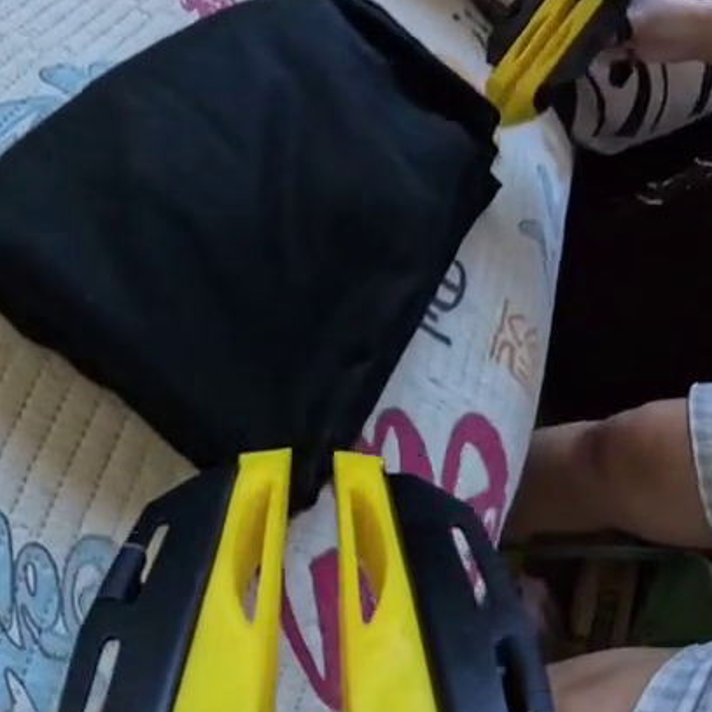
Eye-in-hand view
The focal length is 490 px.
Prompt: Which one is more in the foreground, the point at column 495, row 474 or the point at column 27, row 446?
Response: The point at column 27, row 446

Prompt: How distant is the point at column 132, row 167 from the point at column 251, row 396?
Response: About 11.0 centimetres

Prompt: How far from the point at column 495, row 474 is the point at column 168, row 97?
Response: About 29.8 centimetres

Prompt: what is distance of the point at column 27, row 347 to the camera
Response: About 18.6 centimetres

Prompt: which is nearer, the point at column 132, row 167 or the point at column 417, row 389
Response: The point at column 132, row 167

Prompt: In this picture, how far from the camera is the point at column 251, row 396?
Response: About 20.9 centimetres

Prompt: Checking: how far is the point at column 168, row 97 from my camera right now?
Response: About 20.7 centimetres

